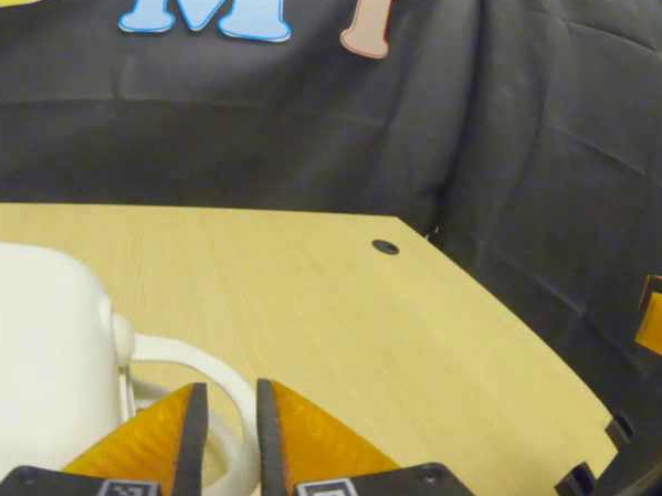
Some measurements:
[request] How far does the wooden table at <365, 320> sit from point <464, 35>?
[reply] ~0.968 m
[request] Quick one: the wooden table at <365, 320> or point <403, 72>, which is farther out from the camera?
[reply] Point <403, 72>
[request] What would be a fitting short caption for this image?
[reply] Gripper reaching for a white handle
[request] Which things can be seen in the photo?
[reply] Table, white object with handle, orange gripper fingers, black cloth, colourful letters
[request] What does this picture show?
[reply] A gripper with orange fingers is near the handle of a white object on a light wooden table, with a black cloth hung behind it.
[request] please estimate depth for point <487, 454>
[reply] ~0.324 m
